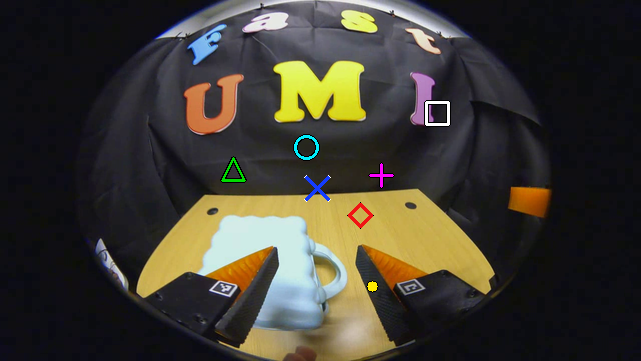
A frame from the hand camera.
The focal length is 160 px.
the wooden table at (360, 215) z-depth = 53.1 cm
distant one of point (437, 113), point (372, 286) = point (437, 113)
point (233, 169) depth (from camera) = 60.6 cm
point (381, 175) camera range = 68.2 cm
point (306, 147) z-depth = 59.6 cm
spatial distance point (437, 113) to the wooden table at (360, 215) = 70.0 cm
